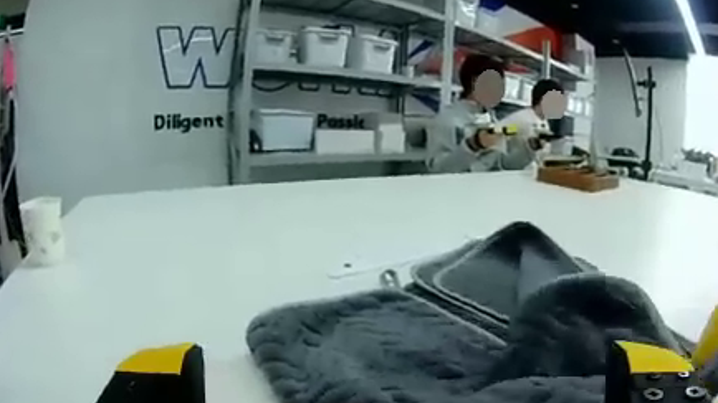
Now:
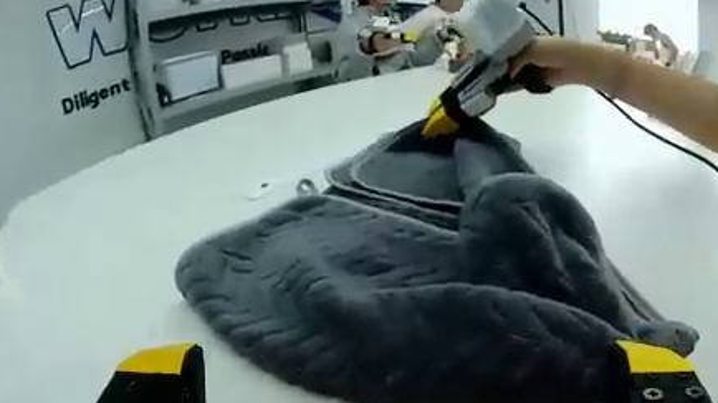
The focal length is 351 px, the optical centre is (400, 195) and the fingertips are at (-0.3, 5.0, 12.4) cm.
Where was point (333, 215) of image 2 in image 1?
[412, 313]
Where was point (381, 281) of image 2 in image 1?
[448, 386]
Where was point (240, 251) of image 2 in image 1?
[316, 326]
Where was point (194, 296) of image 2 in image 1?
[262, 355]
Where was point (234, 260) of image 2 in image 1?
[308, 332]
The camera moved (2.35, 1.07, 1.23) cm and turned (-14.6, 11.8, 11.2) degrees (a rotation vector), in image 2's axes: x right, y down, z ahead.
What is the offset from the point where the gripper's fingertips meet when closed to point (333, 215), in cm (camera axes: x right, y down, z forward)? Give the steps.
Match in image 1: (412, 313)
Lens distortion: too large to triangulate
Estimated depth ~ 30.1 cm
Right of the camera ~ -5.9 cm
Down from the camera ~ 1.8 cm
Offset = (right, down, depth) - fingertips = (-5.9, 1.8, 30.1) - (-0.3, 5.0, 12.4) = (-5.6, -3.2, 17.7) cm
Would the fingertips close on that exact spot? no
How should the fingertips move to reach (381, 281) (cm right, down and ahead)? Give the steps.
Match in image 1: (448, 386)
Lens distortion: too large to triangulate
Estimated depth ~ 21.8 cm
Right of the camera ~ -1.2 cm
Down from the camera ~ 5.5 cm
Offset = (right, down, depth) - fingertips = (-1.2, 5.5, 21.8) - (-0.3, 5.0, 12.4) = (-0.9, 0.5, 9.4) cm
Would the fingertips close on that exact spot? no
